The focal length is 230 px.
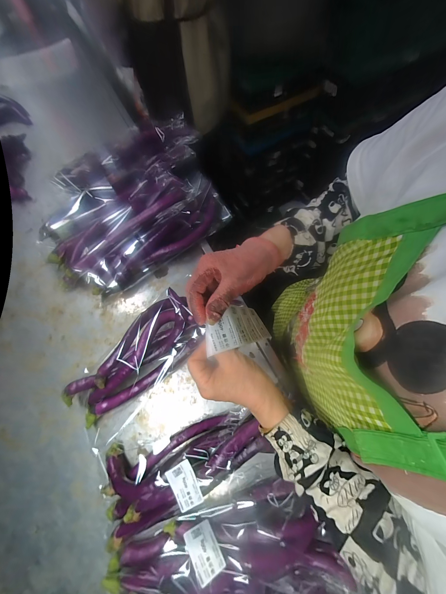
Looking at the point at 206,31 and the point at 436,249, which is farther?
the point at 206,31

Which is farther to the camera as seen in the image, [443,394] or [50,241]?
[50,241]

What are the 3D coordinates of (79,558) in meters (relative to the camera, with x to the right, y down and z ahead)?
(-0.231, 0.421, 0.367)

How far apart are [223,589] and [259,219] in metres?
1.47

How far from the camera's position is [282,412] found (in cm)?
26.2

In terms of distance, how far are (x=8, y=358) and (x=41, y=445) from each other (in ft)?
0.65

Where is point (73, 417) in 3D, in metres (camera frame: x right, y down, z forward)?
(-0.285, 0.230, 0.437)

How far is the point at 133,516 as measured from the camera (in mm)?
351

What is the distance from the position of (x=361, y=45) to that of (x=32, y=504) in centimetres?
149.5

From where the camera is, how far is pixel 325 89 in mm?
912

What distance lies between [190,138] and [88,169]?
27.9cm

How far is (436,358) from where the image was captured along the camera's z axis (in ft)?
0.49

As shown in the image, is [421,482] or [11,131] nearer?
[421,482]

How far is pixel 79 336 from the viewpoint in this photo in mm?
496

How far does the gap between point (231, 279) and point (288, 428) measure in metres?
0.18

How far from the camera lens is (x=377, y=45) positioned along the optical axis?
2.542ft

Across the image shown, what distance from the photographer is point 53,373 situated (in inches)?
18.44

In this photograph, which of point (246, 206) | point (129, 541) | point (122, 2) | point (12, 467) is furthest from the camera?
point (246, 206)

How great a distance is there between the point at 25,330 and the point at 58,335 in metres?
0.08

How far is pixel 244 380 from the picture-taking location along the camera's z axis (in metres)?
0.27

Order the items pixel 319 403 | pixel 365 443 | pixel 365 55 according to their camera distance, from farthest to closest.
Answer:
pixel 365 55, pixel 319 403, pixel 365 443

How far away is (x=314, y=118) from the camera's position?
1002 millimetres

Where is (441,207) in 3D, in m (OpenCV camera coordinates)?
(0.154, -0.063, 0.161)
